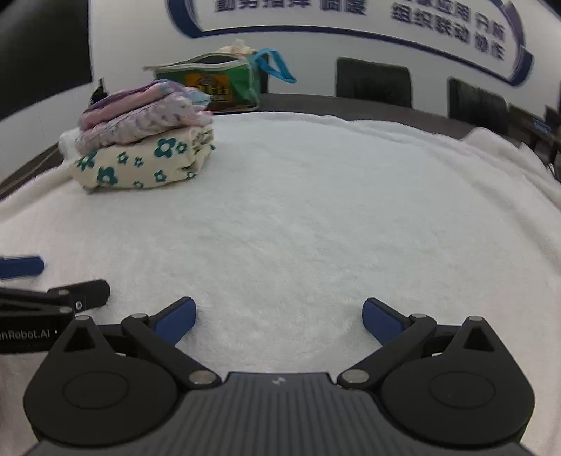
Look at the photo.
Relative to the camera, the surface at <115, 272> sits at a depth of 17.1 cm.
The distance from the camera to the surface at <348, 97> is 136.4 cm.
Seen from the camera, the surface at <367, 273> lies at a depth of 17.7 cm.
